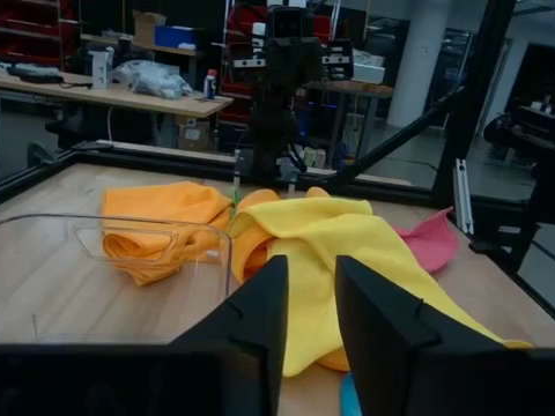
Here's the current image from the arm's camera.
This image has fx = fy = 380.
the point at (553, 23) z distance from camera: 4.28 meters
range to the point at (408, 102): 4.68 meters
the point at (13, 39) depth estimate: 3.87 meters
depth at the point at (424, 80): 4.59 meters
